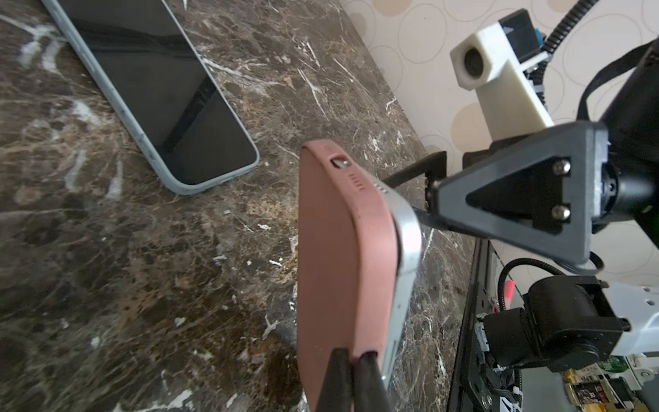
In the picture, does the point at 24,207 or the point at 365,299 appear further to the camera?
the point at 24,207

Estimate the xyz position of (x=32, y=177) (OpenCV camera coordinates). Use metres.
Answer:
(-0.136, -0.012, 0.140)

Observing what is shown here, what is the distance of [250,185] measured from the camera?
22.4 centimetres

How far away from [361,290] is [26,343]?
0.449ft

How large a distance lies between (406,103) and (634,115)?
505 millimetres

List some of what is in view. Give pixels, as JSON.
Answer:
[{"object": "pink phone case", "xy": [334, 257]}]

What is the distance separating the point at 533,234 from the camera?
0.435ft

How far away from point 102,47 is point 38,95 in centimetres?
4.5

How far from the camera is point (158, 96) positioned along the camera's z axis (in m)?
0.19

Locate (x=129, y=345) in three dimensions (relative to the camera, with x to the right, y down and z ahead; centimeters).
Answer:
(-9.2, 6.0, 13.8)

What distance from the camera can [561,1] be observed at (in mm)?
452

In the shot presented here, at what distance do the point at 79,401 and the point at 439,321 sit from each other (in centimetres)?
32.4

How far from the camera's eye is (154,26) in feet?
0.69

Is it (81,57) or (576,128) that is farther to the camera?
(81,57)

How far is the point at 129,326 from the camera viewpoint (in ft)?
0.46

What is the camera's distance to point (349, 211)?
2.91 inches

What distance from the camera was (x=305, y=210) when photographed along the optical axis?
4.31 inches

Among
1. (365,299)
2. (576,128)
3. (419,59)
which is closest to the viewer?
(365,299)
